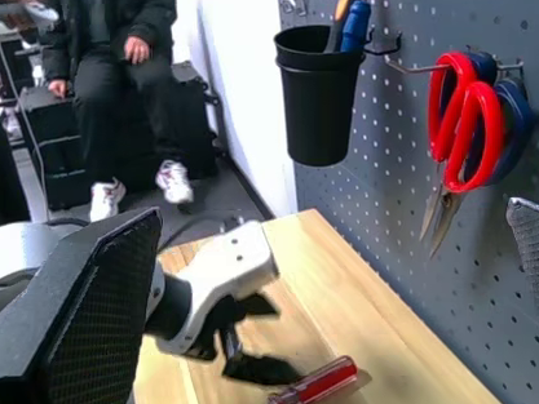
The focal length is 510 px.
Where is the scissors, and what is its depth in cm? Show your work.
Pixel: (490, 151)
Opposite edges: (432, 153), (518, 158)
Span in pixels = sqrt((518 - 432)^2 + (158 - 153)^2) = 86 px
Actual span: about 5.5 cm
Distance = focal length * actual span / span in pixels = 510 * 5.5 / 86 = 32.6 cm
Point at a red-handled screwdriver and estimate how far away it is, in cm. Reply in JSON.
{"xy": [331, 377], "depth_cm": 46.8}
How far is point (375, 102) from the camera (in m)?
0.538
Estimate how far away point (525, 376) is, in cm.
42.9
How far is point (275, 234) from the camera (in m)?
0.716
